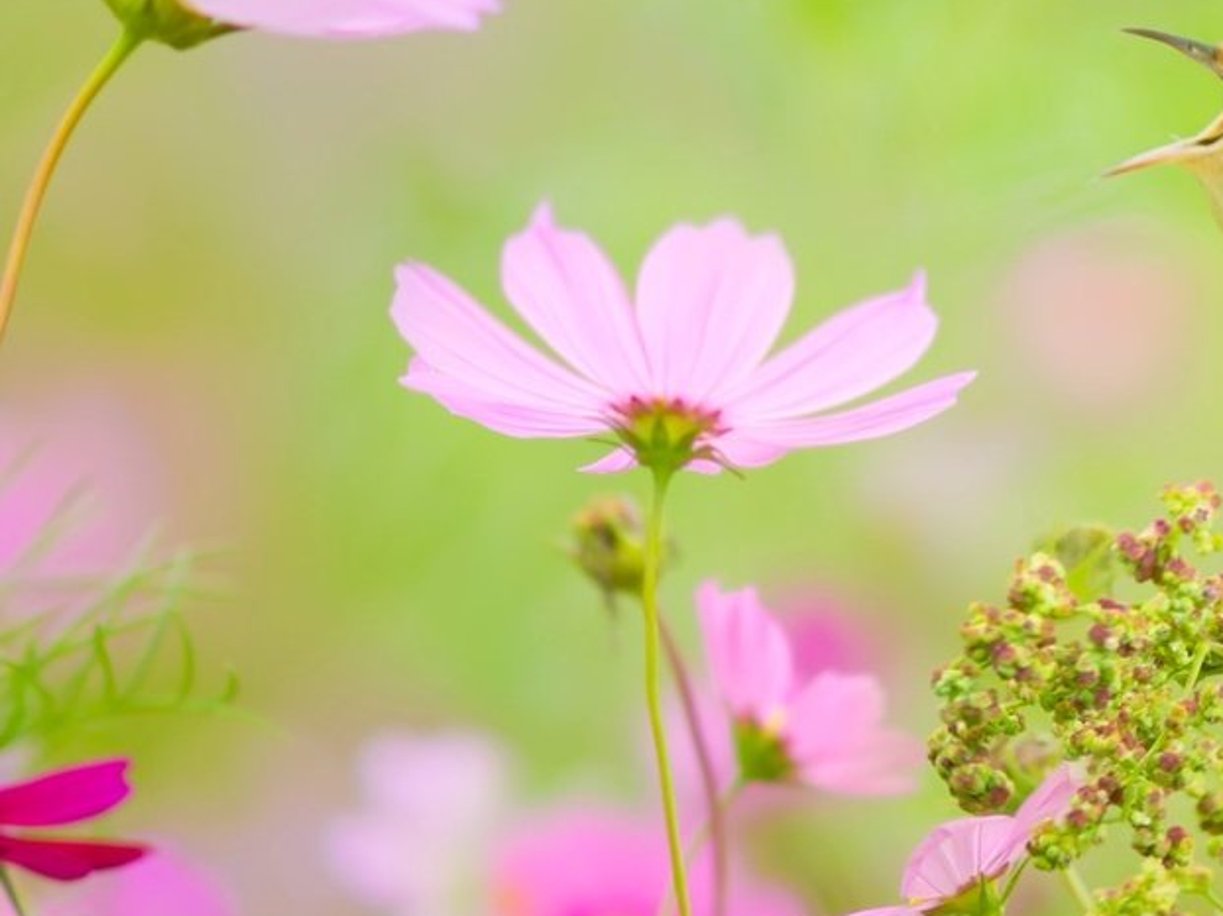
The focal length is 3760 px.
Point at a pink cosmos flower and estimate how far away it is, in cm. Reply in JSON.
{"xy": [665, 350], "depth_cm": 40.2}
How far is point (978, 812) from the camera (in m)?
0.378
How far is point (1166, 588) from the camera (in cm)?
37.1
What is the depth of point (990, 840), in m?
0.381
